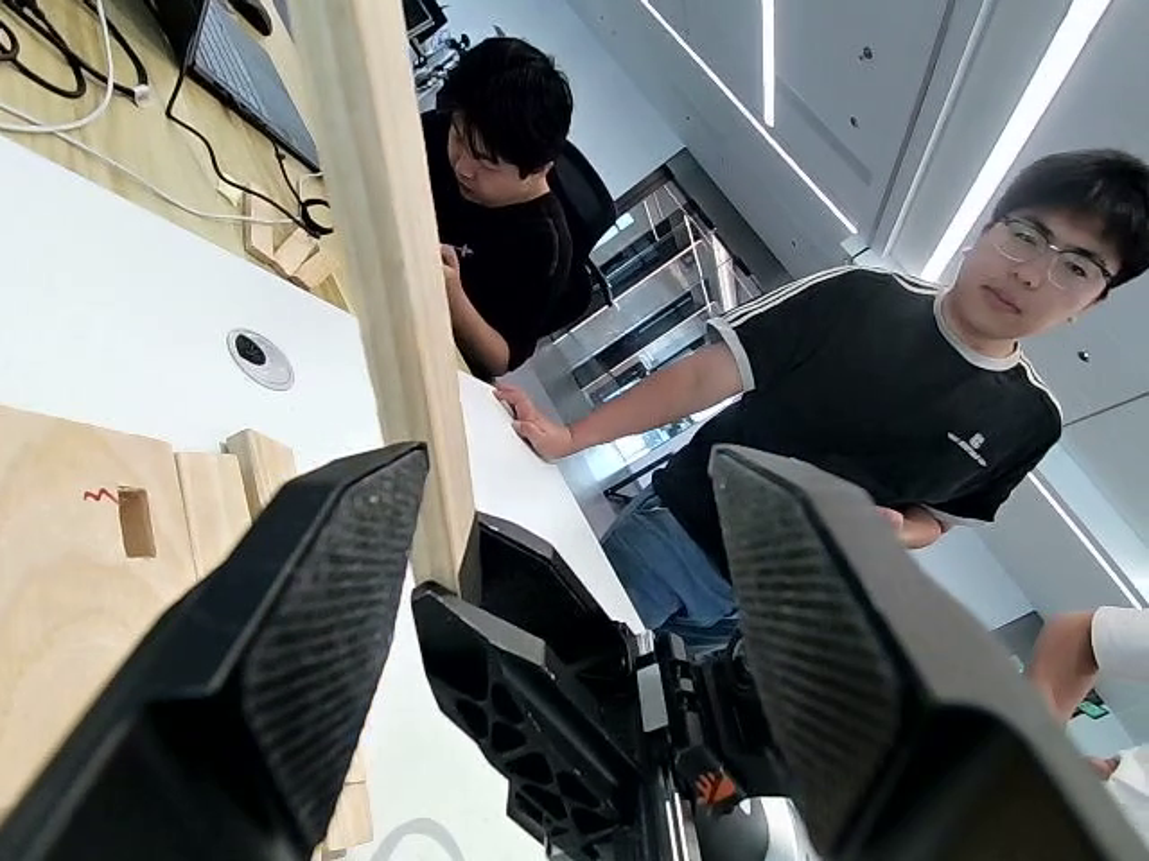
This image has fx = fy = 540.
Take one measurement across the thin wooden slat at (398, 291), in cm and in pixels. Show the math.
Real size ~ 1.9 cm
Edges: (349, 300), (443, 283)
Size in the image = sqrt((443 - 349)**2 + (300 - 283)**2) = 96 px
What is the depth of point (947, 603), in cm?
5.5
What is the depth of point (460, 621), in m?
0.124
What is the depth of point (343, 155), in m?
0.095
